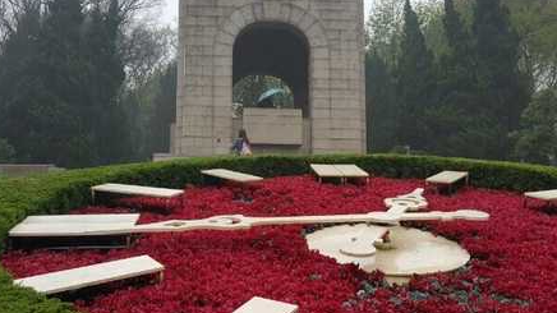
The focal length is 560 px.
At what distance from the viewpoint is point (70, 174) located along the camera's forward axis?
7787 millimetres

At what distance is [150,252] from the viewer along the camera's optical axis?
4976 millimetres

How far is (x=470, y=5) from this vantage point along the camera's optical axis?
31.7m

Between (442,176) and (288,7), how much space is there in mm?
9651

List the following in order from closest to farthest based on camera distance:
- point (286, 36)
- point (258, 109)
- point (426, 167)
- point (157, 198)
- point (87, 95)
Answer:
point (157, 198), point (426, 167), point (258, 109), point (286, 36), point (87, 95)

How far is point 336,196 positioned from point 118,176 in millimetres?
3089

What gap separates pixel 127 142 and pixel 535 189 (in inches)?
831

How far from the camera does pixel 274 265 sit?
4.73 metres

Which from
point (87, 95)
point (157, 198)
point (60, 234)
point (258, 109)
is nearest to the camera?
point (60, 234)

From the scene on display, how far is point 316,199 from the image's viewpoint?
288 inches

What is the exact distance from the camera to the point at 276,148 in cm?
1641

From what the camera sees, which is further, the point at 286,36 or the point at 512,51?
the point at 512,51

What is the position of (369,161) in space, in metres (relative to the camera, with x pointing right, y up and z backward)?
(1.63, -0.09, -9.99)

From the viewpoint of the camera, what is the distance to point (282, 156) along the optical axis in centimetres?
995

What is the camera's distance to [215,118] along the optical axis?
16.1 meters

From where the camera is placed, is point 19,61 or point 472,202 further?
point 19,61

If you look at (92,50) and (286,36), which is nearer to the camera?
(286,36)

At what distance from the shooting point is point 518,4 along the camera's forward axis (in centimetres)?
3025

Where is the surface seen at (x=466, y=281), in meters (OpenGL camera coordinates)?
(1.52, -1.01, -4.54)

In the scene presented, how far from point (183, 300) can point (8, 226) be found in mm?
2324

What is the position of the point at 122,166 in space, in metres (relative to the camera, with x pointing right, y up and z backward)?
(-2.44, -0.16, -8.60)

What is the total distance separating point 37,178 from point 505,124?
70.4 feet

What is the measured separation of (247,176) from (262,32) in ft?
41.5
